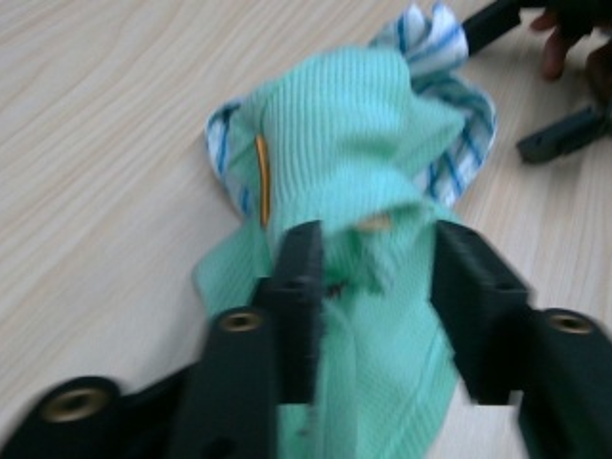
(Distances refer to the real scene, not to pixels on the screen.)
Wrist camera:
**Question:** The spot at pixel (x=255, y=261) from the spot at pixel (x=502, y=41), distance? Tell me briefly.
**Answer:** Close to 25.1 cm.

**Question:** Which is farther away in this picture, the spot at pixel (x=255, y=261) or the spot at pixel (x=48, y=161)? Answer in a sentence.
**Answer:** I'd go with the spot at pixel (x=48, y=161).

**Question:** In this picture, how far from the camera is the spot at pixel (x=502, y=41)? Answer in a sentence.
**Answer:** Its depth is about 28.8 cm.

